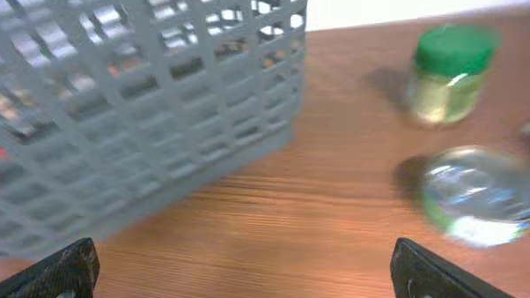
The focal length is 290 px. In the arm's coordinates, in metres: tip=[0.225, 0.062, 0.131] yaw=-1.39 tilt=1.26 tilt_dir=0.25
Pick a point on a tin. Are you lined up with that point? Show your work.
Tin: pixel (473, 197)
Where the gripper would land if it went straight down: below the image
Gap right in the image ≈ 0.153 m
Gap up in the image ≈ 0.088 m
Image right, in the arm's axes = (cos(yaw), sin(yaw)) = (cos(-1.39), sin(-1.39)) = (0.180, -0.984)
Image up, in the arm's axes = (-sin(yaw), cos(yaw)) = (0.984, 0.180)
Move = gap right × image right + gap up × image up = 0.153 × (0.180, -0.984) + 0.088 × (0.984, 0.180) = (0.114, -0.135) m
New position = tip + move = (0.225, 0.062) + (0.114, -0.135) = (0.339, -0.073) m
Length of the move = √(0.114² + (-0.135)²) = 0.177 m
Lined up (within 0.02 m)? 0.177 ≥ 0.02, so no
